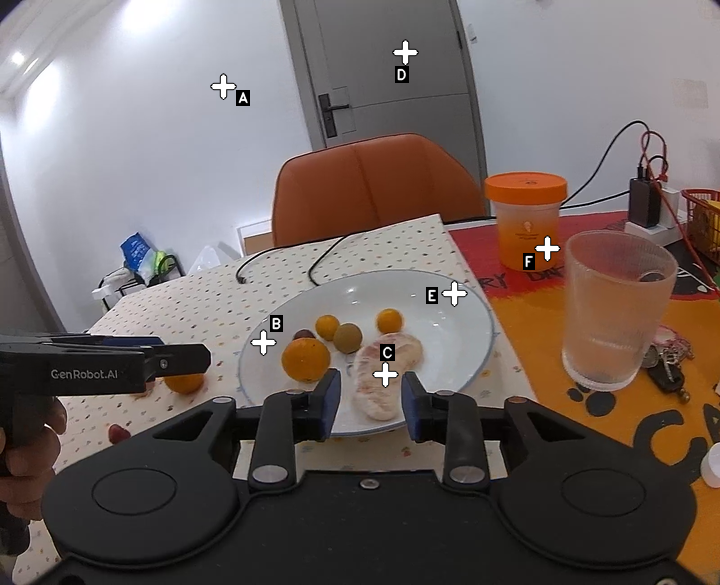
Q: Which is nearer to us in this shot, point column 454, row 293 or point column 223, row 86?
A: point column 454, row 293
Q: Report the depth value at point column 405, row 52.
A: approx. 136.1 cm
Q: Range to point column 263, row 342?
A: approx. 29.4 cm
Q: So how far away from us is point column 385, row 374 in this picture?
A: approx. 24.8 cm
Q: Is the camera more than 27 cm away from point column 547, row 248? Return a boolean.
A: true
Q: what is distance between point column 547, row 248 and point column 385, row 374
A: approx. 25.8 cm
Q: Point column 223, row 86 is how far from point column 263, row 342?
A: approx. 175.4 cm
